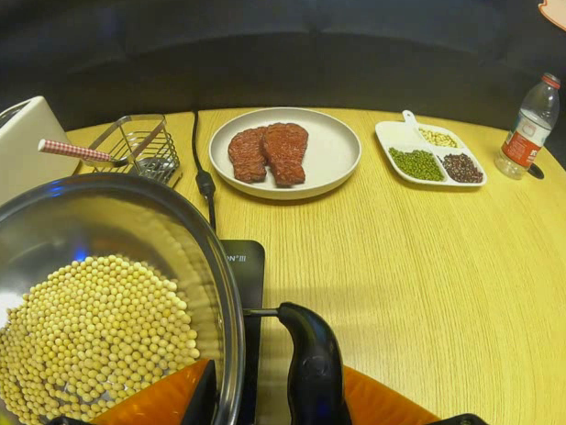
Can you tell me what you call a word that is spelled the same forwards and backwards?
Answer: A palindrome
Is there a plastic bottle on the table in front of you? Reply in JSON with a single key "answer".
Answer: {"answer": "yes"}
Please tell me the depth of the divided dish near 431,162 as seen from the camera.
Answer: approx. 39.1 cm
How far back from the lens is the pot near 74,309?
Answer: approx. 17.1 cm
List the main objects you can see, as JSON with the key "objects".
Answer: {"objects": ["metal pan or bowl with yellow beans", "white plate with two pieces of meat", "divided dish with beans", "plastic bottle", "wire basket", "black cooktop", "black cable", "wooden table"]}
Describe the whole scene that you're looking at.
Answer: You are looking over a light wooden table set with food and kitchen items against a dark backdrop. A metal vessel of round yellow beans is close to you on the left, near a black cooktop. Further back are a wire basket, a plate with two pieces of reddish-brown meat, a divided dish of beans and a plastic bottle.
